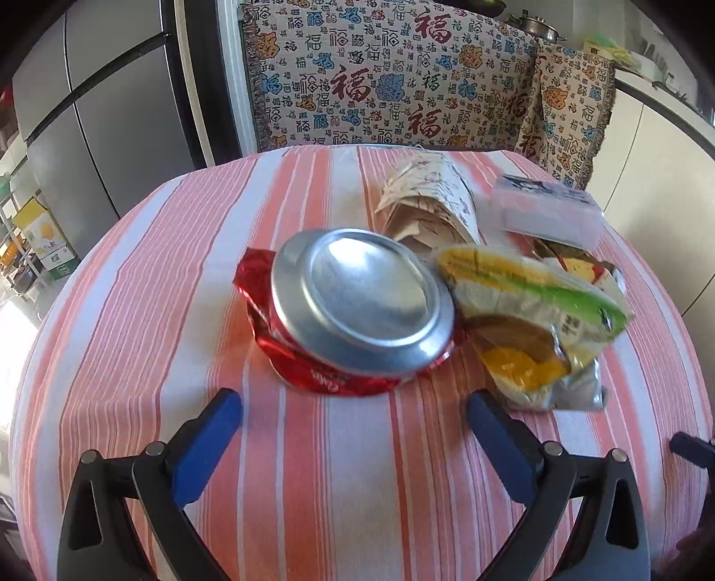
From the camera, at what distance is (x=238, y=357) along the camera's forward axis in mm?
119

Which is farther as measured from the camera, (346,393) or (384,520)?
(346,393)

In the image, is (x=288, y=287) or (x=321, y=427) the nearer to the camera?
(x=288, y=287)

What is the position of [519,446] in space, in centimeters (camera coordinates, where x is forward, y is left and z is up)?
(6.5, -5.0, -4.1)

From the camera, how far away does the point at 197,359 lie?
117 mm

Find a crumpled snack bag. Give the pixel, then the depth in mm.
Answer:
[536, 331], 77 mm

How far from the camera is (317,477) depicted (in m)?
0.089

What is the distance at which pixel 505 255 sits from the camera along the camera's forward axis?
0.088 m

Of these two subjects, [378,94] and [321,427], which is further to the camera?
[378,94]

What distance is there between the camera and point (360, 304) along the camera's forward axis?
81mm

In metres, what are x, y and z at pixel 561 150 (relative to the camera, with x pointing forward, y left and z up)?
(0.601, -0.703, 0.537)

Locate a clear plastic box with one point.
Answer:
[548,210]

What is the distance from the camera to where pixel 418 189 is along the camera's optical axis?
12.9 centimetres

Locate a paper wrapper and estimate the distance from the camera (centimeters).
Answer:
[429,201], 12.7 centimeters

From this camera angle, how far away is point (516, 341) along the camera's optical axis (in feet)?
0.274

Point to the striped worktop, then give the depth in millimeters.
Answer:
[134, 313], 135 millimeters

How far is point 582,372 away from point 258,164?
0.305 m

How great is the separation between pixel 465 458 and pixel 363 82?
0.897m

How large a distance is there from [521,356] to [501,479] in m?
0.044

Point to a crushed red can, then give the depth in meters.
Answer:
(353, 313), 0.079 meters

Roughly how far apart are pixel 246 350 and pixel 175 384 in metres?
0.041

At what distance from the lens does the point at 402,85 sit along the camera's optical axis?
0.617m
